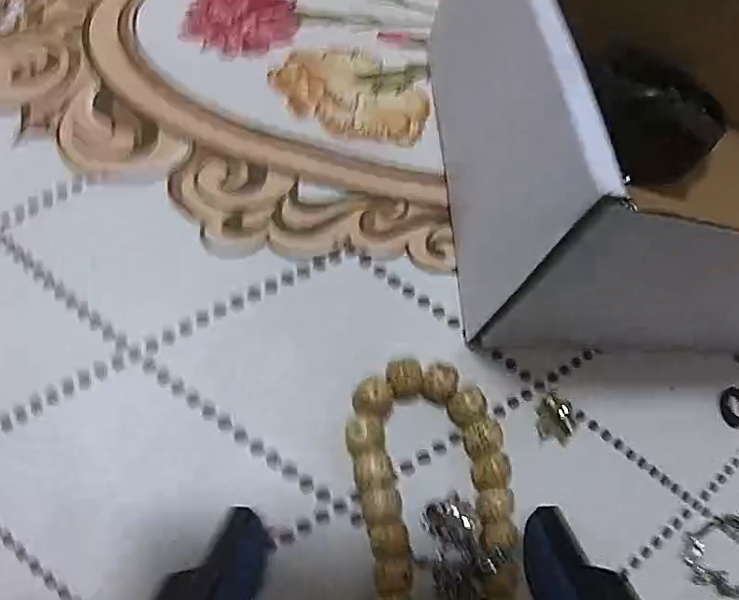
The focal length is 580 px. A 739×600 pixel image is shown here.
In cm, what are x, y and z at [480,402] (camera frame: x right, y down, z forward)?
(2.8, 2.6, 14.3)

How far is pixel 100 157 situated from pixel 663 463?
0.192m

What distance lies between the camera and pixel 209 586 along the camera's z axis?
0.274 ft

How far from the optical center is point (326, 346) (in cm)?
14.5

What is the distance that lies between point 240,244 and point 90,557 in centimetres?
8.9

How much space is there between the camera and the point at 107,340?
0.135 m

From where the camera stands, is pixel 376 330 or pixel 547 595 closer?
pixel 547 595

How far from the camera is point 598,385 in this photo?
0.507 feet

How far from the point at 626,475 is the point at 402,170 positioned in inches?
4.40

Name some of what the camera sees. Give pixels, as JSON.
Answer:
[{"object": "wooden bead bracelet", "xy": [443, 555]}]

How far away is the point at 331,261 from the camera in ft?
0.510

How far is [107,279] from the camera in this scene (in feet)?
0.466

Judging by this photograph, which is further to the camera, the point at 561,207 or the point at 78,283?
the point at 78,283

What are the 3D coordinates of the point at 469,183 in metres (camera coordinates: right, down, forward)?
(0.027, -0.032, 0.153)

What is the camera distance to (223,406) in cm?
13.4

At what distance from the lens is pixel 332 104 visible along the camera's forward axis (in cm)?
17.9

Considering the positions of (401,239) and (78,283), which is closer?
(78,283)

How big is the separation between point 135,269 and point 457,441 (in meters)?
0.096
